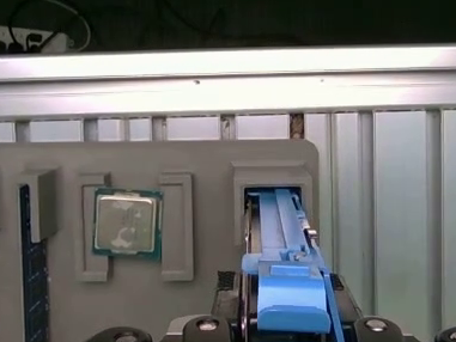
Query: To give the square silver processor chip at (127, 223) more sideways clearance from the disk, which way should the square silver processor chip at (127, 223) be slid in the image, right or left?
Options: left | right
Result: left
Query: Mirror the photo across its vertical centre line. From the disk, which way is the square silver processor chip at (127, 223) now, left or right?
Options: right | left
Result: right
